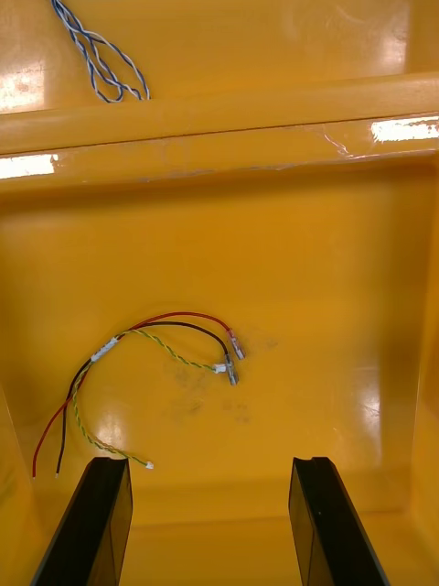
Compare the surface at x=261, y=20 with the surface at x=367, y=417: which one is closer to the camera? The surface at x=261, y=20, I think.
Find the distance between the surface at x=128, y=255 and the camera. About 229 mm.
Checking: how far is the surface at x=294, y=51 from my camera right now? The depth is 196 mm.
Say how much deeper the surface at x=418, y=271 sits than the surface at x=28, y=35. Looks like 39 mm.
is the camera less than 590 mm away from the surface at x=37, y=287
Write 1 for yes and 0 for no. 1
